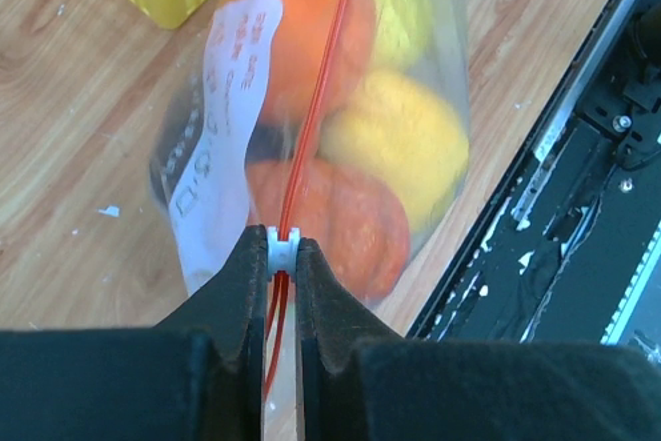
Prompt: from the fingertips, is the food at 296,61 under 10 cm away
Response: yep

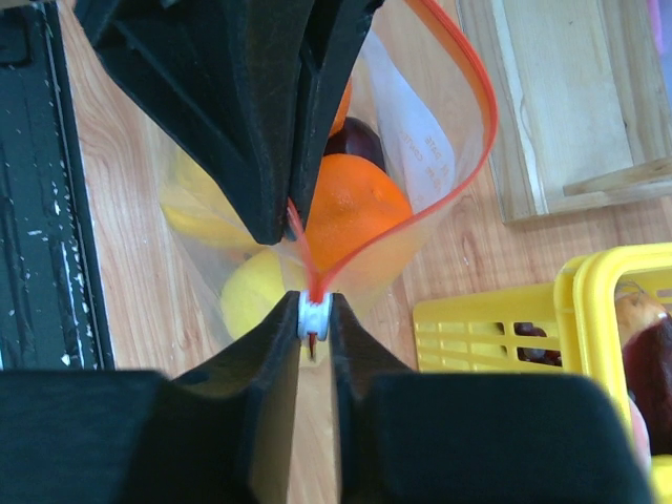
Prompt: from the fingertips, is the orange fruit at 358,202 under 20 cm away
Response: yep

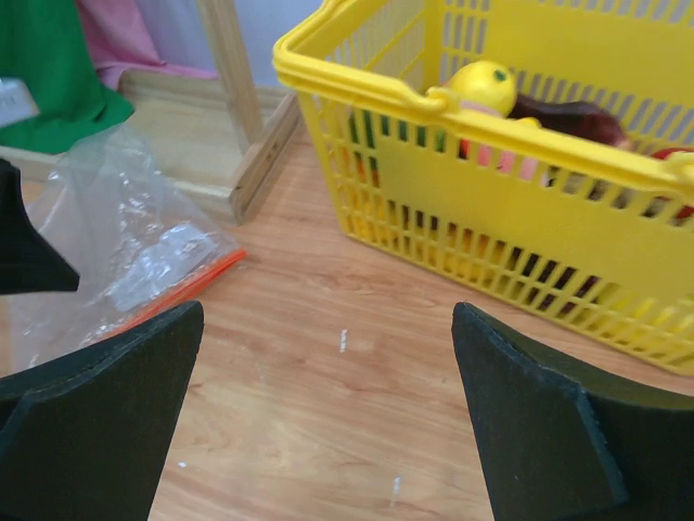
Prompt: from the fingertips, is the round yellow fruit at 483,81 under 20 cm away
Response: nope

